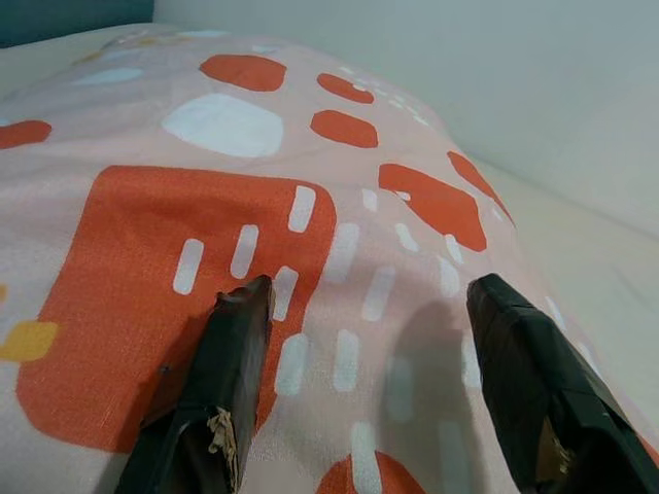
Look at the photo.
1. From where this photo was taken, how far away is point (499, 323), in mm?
Maybe 92 millimeters.
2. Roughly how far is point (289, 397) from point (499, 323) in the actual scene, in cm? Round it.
Estimated: 5 centimeters.
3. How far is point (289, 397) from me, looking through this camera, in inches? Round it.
It's 4 inches away.
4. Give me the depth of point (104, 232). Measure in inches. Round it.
About 4 inches.
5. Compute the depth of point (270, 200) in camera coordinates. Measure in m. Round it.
That's 0.13 meters.
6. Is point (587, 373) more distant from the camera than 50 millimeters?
yes
